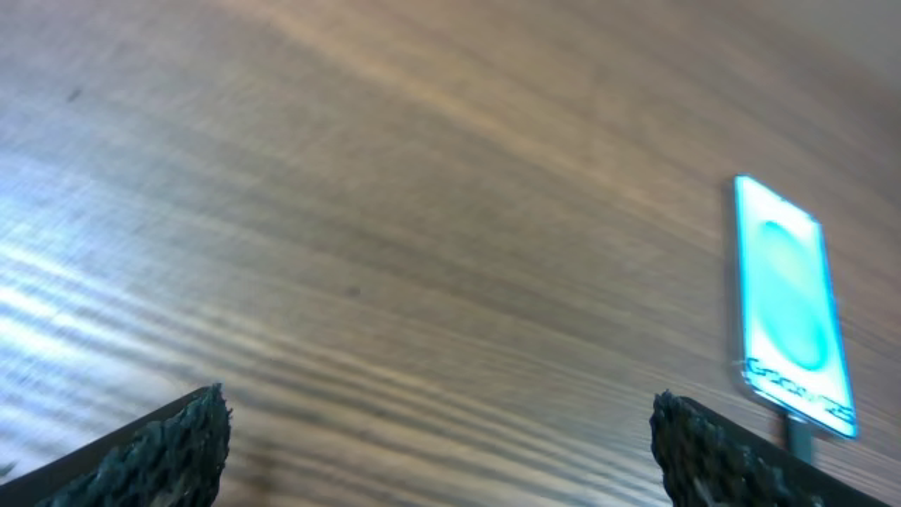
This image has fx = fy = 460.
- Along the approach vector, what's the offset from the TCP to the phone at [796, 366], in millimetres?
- 104 millimetres ahead.
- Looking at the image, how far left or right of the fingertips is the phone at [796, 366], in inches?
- 6.6 inches to the right, roughly.
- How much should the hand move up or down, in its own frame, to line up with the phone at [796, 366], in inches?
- Move 2.9 inches down.
